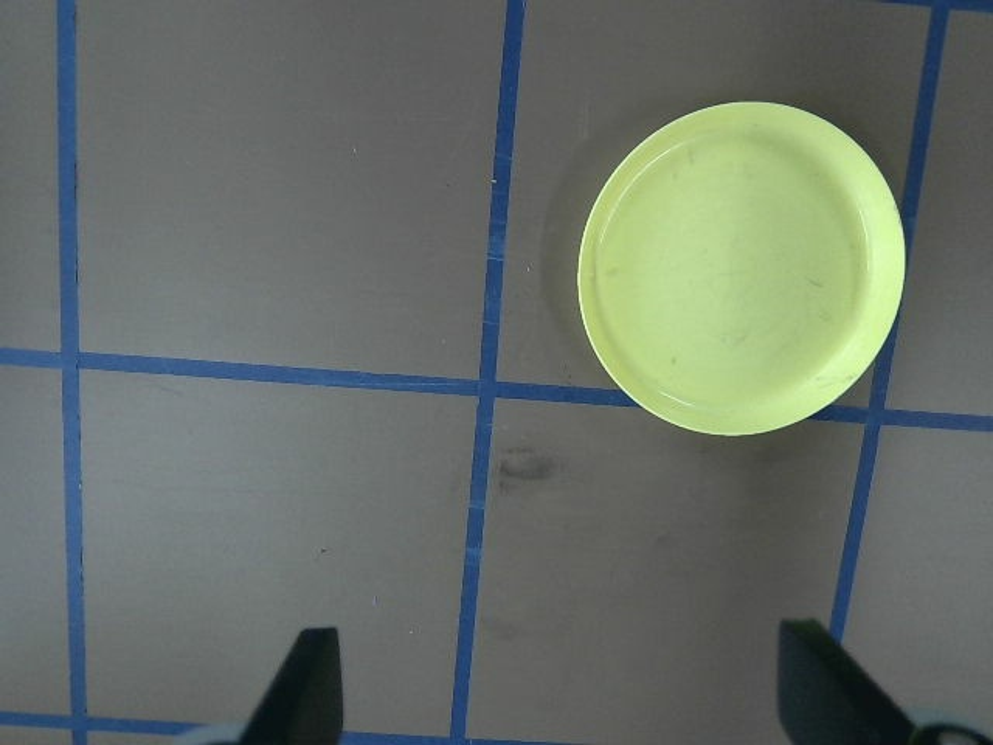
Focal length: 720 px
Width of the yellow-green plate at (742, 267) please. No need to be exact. 7 inches.
